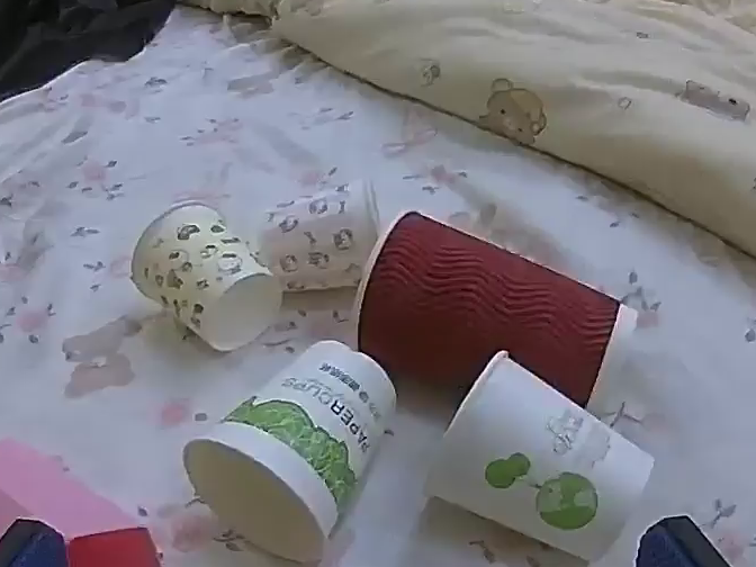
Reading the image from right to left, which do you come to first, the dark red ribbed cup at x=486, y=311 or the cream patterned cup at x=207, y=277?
The dark red ribbed cup.
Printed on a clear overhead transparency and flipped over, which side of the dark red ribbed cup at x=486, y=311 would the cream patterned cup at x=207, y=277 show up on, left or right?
Right.
